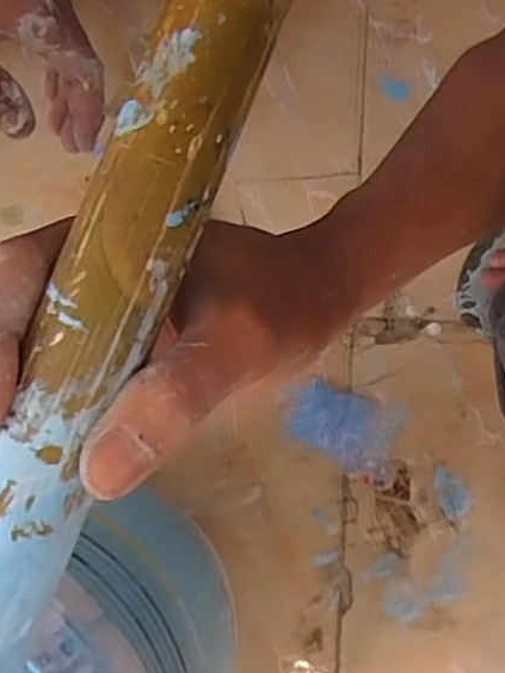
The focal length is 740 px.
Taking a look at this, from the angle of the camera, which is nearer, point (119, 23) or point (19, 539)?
point (19, 539)

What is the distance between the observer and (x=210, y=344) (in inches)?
8.31

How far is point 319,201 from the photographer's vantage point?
688 mm

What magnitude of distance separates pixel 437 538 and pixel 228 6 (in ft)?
1.846

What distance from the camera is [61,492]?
0.201m

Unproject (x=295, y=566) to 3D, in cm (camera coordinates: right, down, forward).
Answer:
(3.9, 19.1, 66.6)

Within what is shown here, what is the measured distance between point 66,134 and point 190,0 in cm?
29.1

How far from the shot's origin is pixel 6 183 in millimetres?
718

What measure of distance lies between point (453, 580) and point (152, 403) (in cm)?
52.8

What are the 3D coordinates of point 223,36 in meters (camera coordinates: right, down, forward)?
(-0.008, -0.081, 0.190)

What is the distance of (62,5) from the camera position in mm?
400

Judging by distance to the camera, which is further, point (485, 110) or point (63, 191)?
point (63, 191)

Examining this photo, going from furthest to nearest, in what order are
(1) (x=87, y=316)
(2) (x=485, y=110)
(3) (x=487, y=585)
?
(3) (x=487, y=585), (2) (x=485, y=110), (1) (x=87, y=316)

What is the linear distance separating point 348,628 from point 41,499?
52.1 centimetres

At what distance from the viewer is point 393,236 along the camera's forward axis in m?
0.295

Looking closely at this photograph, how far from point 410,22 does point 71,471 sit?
631 millimetres

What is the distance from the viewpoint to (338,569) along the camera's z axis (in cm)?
66.4

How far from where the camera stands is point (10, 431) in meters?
0.198

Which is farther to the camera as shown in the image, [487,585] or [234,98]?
[487,585]

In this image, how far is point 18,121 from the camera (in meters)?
0.404

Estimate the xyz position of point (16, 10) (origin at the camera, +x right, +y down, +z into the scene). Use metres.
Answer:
(-0.127, -0.176, 0.387)

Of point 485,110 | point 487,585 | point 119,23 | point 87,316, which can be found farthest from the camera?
point 119,23

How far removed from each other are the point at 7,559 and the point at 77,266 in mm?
73
